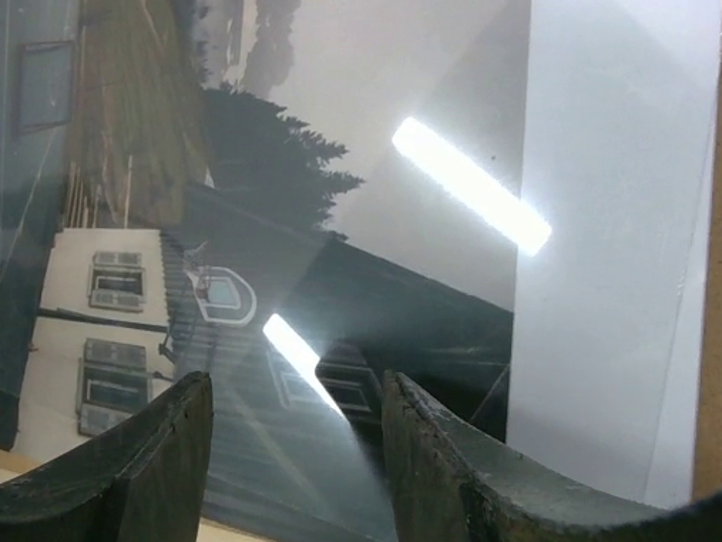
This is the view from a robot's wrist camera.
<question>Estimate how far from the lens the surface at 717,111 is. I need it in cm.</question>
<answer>13.1cm</answer>
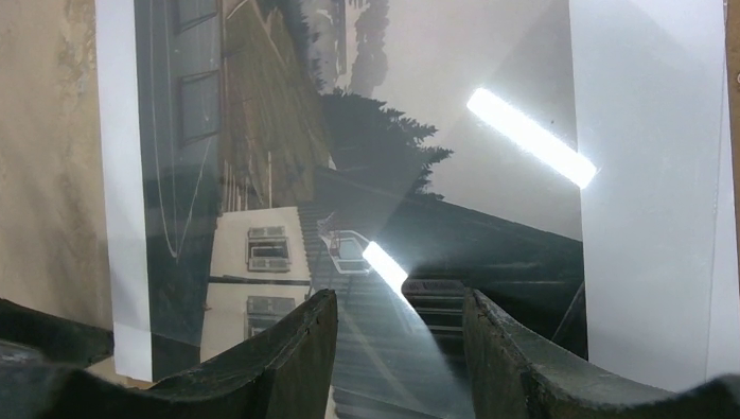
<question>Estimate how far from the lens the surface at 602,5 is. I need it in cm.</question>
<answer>12.7cm</answer>
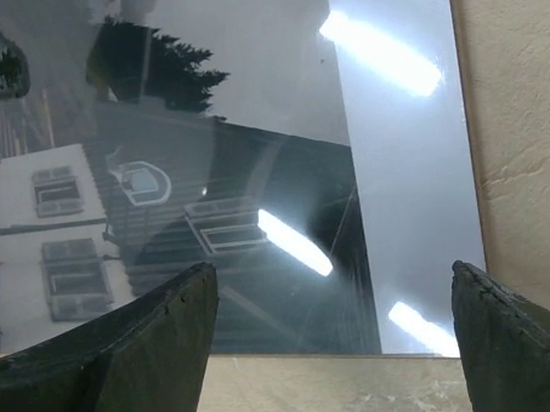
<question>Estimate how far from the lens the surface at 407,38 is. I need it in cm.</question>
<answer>15.2cm</answer>
